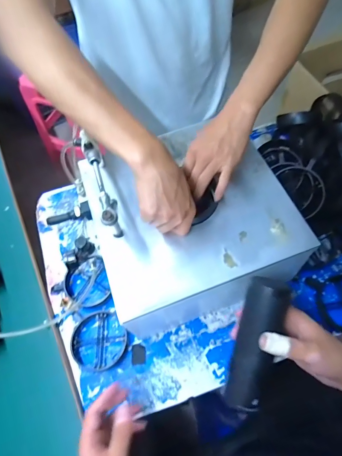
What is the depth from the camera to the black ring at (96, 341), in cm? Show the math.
Opposite edges: (99, 311), (99, 371)
Physical size across the view: about 10.7 cm
Apparent size = 371 - 311 = 60 px
Focal length: about 300 px
Distance = focal length * physical size / apparent size = 300 * 10.7 / 60 = 53.5 cm
